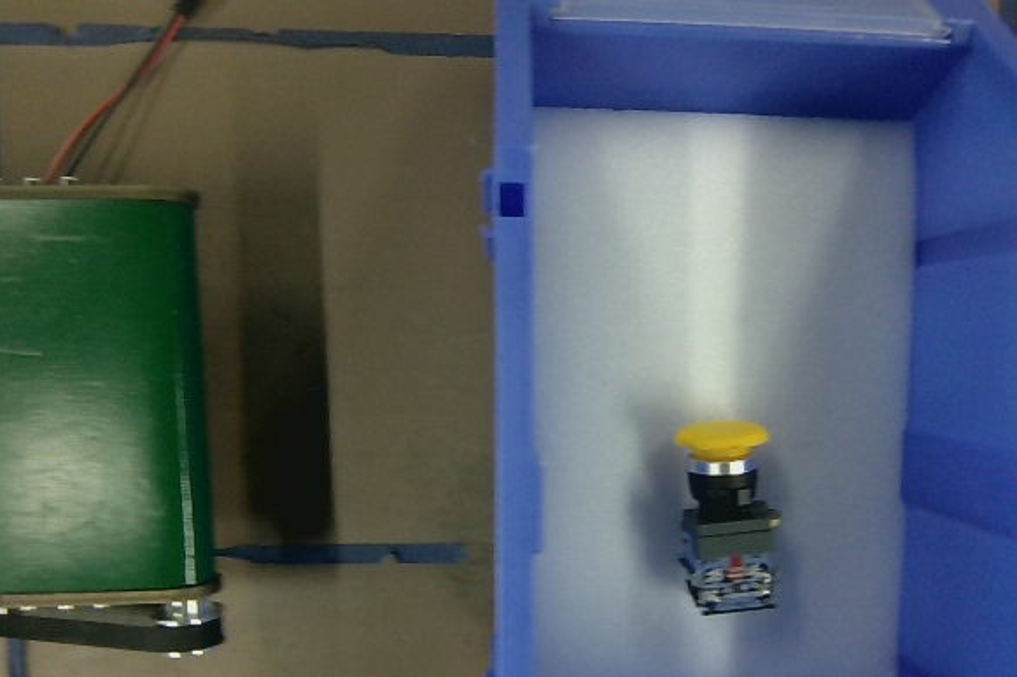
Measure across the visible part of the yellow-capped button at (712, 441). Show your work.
Real size ≈ 3.9 cm
Edge pixels: (676, 441), (767, 441)
Apparent size = 767 - 676 = 91 px
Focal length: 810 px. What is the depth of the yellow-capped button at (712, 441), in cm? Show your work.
Depth = focal length · real size / apparent size = 810 · 3.9 / 91 = 34.7 cm
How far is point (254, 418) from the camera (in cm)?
38.2
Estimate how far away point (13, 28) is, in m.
0.362
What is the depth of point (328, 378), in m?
0.382
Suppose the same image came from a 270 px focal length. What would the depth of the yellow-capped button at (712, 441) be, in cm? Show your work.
Depth = focal length · real size / apparent size = 270 · 3.9 / 91 = 11.6 cm
